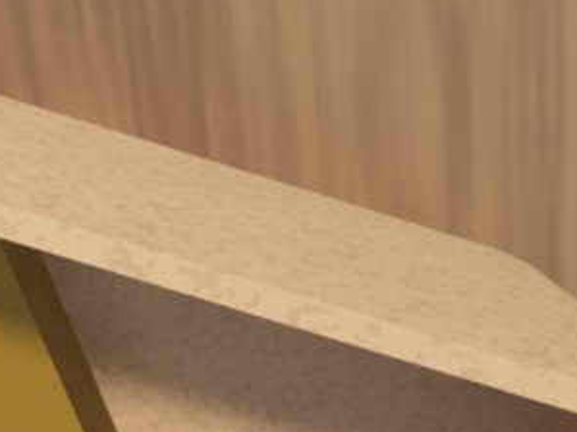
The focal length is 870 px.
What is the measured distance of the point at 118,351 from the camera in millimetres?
132

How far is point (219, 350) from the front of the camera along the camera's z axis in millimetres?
134

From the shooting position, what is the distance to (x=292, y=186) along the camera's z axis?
0.432ft

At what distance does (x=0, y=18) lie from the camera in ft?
0.397

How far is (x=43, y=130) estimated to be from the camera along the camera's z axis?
4.31 inches

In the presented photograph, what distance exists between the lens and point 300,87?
0.128 m

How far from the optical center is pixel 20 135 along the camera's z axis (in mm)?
102

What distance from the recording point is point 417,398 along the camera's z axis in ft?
0.456
